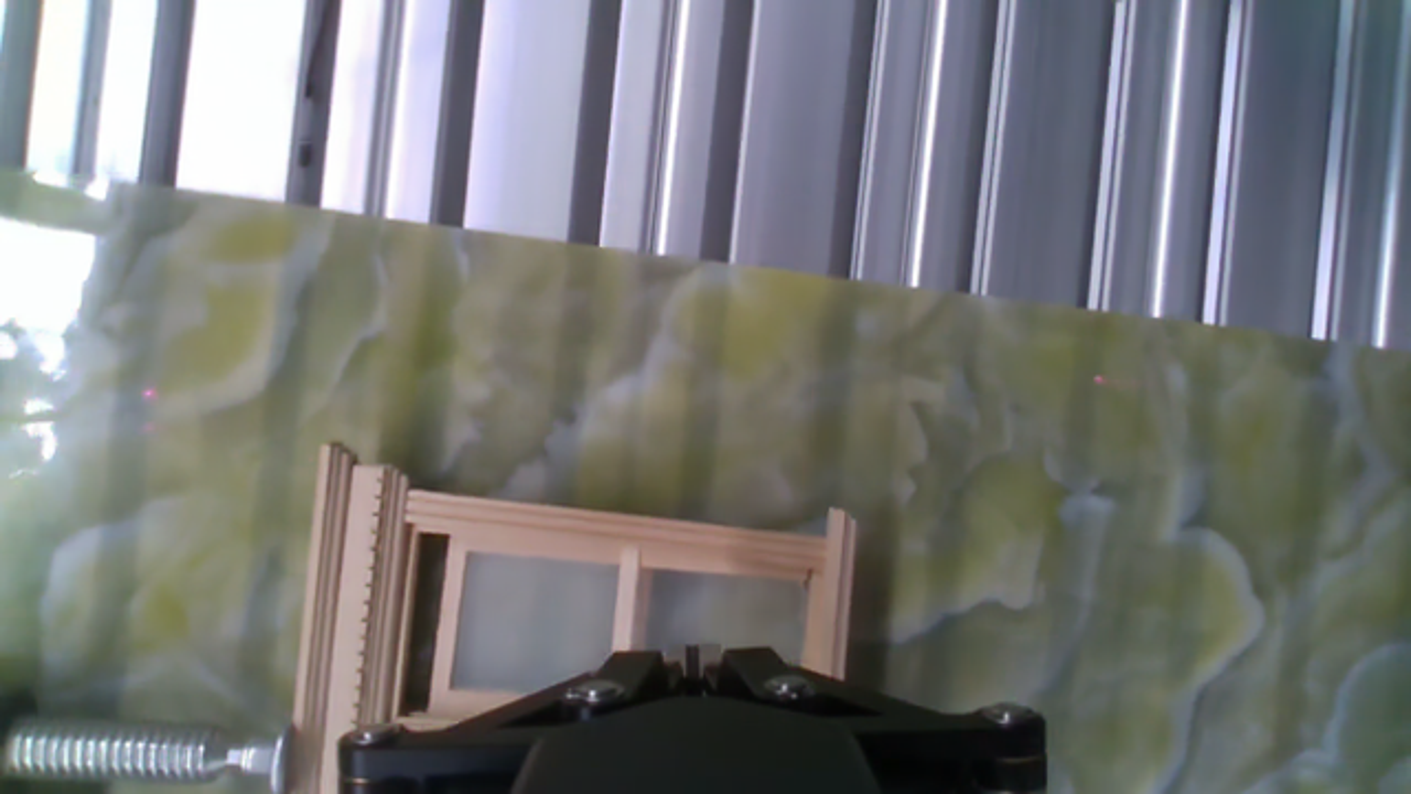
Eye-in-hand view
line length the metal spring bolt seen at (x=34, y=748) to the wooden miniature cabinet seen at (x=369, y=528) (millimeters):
99
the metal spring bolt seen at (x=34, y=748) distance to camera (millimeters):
254
